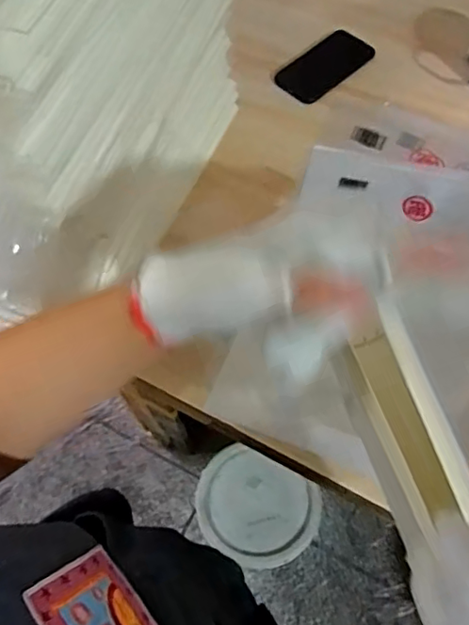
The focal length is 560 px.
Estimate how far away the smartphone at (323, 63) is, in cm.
83.5
